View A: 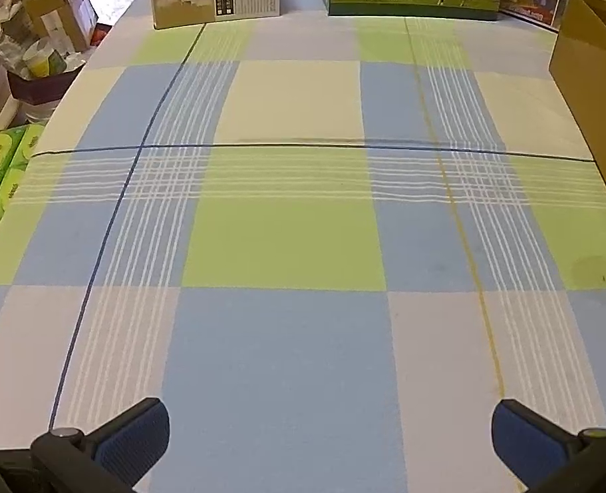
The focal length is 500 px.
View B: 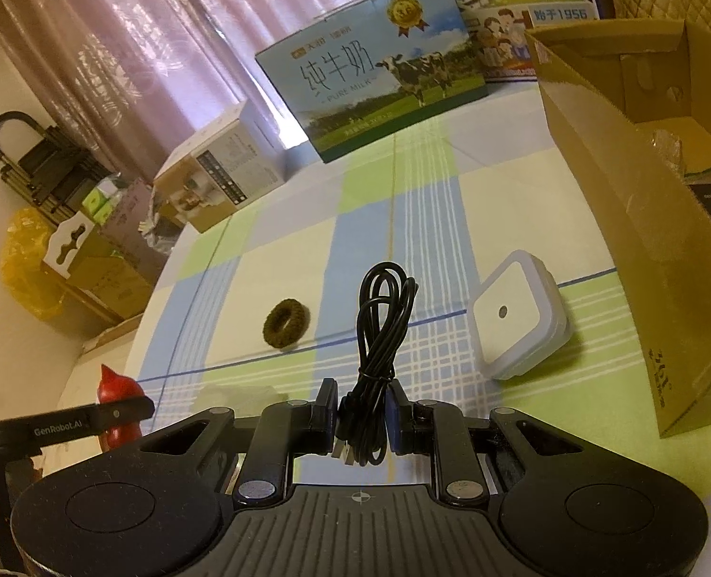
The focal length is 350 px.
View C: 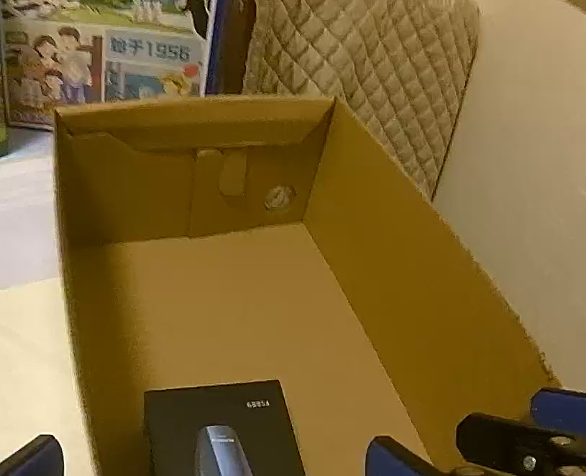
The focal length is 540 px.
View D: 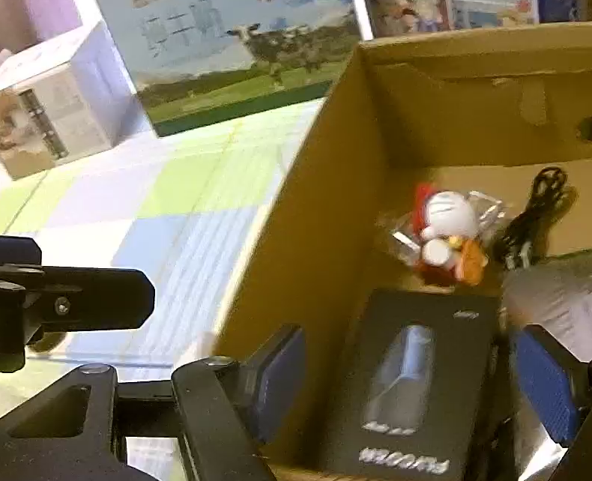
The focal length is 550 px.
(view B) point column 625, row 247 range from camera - 17 cm
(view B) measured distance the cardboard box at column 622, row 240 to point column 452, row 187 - 20 cm
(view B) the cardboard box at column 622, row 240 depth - 18 cm
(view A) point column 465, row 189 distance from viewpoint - 42 cm
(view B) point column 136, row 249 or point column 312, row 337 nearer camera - Point column 312, row 337
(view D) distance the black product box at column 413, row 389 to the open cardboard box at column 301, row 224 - 11 cm
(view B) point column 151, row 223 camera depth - 102 cm
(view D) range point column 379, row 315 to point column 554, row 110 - 22 cm
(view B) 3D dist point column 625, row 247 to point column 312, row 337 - 26 cm
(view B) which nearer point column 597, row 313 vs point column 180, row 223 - Point column 597, row 313
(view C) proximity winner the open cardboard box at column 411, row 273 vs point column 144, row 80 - The open cardboard box at column 411, row 273
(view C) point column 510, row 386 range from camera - 26 cm
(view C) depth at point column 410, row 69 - 73 cm
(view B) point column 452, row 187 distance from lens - 35 cm
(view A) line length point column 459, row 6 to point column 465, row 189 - 41 cm
